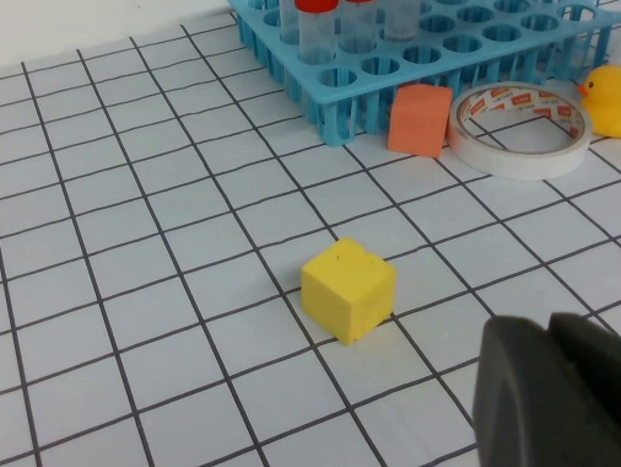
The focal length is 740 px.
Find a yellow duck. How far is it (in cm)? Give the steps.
Location: (610, 100)
Endpoints: (611, 65), (611, 137)
Apparent size = 137 - 65 = 72 px
True size ≈ 4.8 cm
Distance = focal length × true size / apparent size = 740 × 4.8 / 72 = 49.3 cm
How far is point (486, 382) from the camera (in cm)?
11.2
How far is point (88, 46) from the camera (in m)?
0.67
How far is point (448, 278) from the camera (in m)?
0.42
